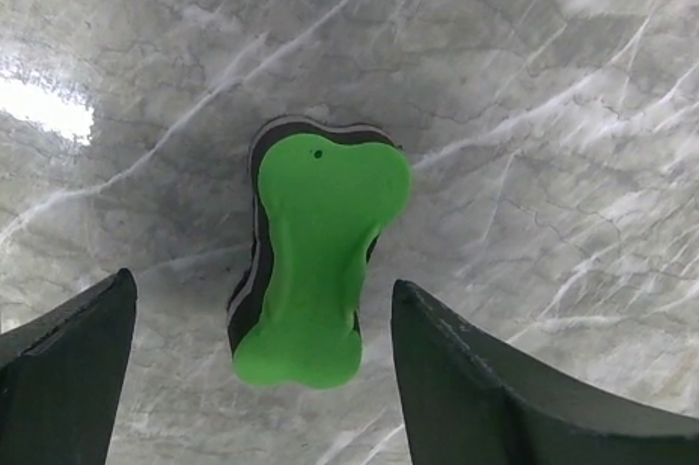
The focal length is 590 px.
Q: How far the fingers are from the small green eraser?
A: 1.7 cm
